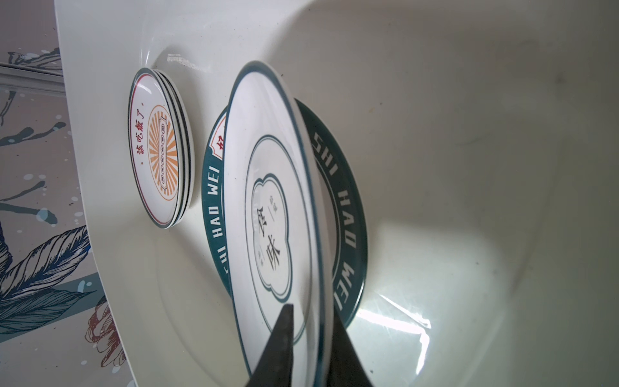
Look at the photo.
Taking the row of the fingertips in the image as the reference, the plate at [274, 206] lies above it.
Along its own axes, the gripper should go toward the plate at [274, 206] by 0.8 in to the left and 0.8 in up.
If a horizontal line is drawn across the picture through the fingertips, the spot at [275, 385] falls below it.
